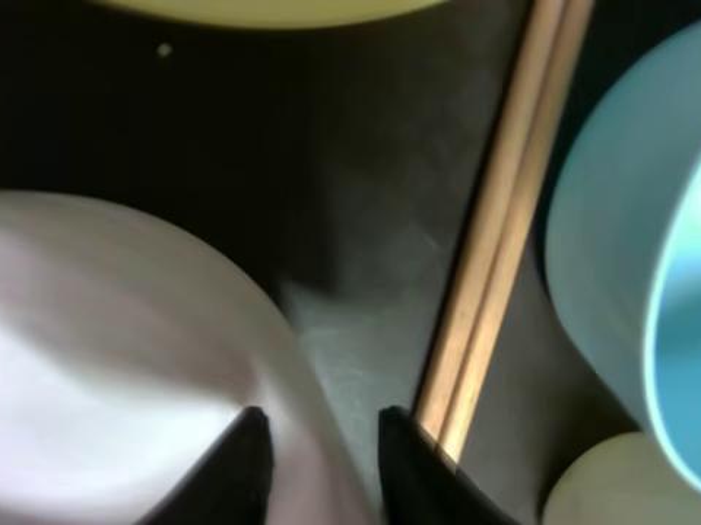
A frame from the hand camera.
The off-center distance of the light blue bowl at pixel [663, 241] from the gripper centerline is 5.7 cm right.
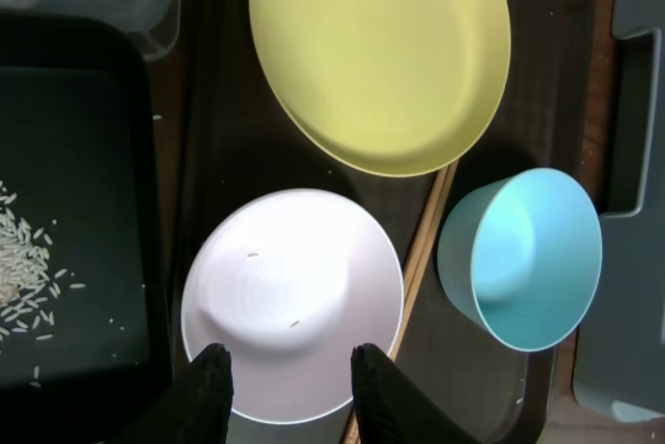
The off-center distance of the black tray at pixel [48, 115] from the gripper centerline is 12.0 cm left.
